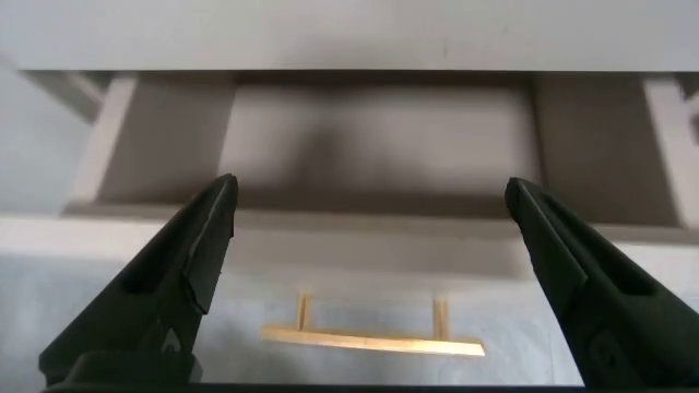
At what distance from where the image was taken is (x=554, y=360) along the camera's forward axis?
0.578 metres

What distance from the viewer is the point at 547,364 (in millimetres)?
585

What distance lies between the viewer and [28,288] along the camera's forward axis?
2.384 feet

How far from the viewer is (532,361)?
58.9 cm
